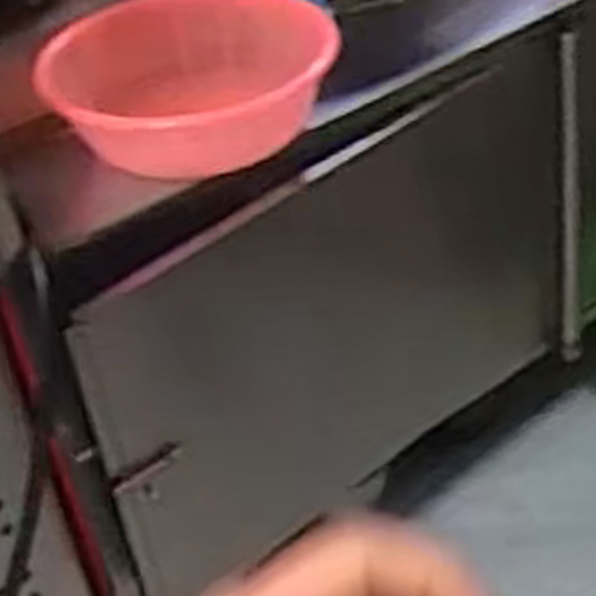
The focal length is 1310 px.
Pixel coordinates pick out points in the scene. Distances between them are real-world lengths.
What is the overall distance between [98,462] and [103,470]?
0.46 inches

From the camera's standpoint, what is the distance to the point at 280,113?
57.67 inches

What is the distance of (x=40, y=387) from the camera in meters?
1.496

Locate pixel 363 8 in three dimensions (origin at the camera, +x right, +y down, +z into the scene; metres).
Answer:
(0.093, -0.403, 1.866)

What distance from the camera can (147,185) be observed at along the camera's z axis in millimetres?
1518

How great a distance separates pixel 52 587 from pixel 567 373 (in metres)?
1.041

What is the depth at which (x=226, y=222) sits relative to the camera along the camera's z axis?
1.523 m

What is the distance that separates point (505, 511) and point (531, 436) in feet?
0.814

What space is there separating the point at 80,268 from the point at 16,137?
0.167 metres

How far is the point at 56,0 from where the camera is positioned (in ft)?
5.717

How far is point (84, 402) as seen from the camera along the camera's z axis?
59.72 inches

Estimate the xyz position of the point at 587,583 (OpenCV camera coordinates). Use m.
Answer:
(0.419, 0.413, 1.844)

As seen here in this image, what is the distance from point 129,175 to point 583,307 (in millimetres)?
929

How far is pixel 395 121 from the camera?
5.367 feet

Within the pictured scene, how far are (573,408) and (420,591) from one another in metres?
1.939

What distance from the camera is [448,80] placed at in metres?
1.633

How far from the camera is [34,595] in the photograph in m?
1.637

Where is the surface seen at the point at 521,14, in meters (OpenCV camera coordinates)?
(0.305, -0.383, 1.792)
